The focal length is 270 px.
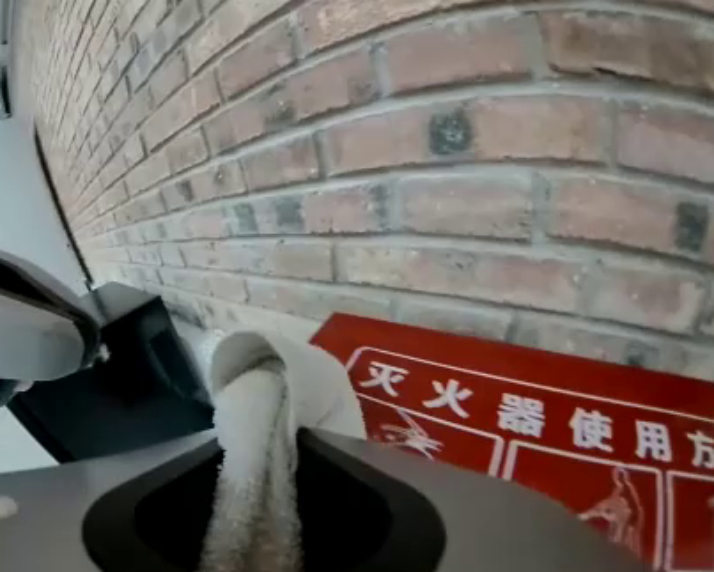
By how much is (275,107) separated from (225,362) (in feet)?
0.893

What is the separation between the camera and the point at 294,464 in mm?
79

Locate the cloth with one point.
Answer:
(250, 509)

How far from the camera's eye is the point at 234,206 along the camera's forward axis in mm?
341

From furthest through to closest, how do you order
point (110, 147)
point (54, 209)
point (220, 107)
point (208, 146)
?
1. point (54, 209)
2. point (110, 147)
3. point (208, 146)
4. point (220, 107)

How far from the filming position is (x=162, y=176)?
1.250ft

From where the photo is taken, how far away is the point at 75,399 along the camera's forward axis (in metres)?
0.291

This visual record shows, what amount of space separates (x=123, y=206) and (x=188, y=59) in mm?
483

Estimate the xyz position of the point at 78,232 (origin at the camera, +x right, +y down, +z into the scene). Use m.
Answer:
(-1.436, -0.321, 0.909)

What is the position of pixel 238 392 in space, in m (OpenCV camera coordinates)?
(-0.040, 0.038, 0.083)

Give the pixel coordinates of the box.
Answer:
(596, 459)

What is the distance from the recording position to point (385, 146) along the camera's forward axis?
231 mm

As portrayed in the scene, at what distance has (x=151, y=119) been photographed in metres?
0.326

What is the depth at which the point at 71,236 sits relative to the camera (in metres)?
1.016

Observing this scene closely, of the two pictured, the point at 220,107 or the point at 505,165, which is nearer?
the point at 505,165

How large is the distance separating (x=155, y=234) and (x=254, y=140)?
0.398 m

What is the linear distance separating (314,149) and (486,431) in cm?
26.9

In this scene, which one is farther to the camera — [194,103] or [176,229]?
[176,229]

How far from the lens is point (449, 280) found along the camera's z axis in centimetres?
26.4
